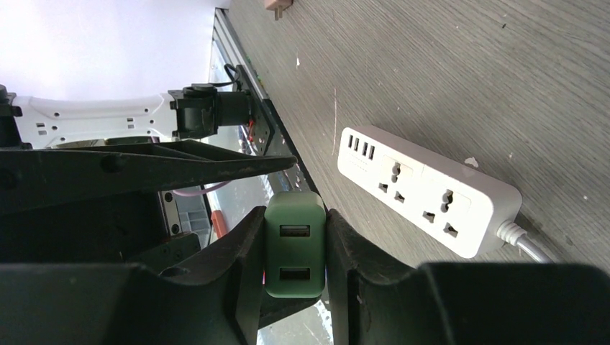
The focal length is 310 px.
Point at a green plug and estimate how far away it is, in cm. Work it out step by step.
Pixel: (295, 245)
Edges: (294, 191), (294, 297)
Size in the image = 297 - 191 = 106 px
Physical size ≈ 4.4 cm
Depth = focal length × physical size / size in the image = 310 × 4.4 / 106 = 12.9 cm
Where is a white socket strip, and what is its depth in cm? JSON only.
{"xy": [425, 187], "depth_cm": 22.6}
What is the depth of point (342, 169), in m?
0.313
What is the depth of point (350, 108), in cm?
33.9
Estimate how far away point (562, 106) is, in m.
0.173
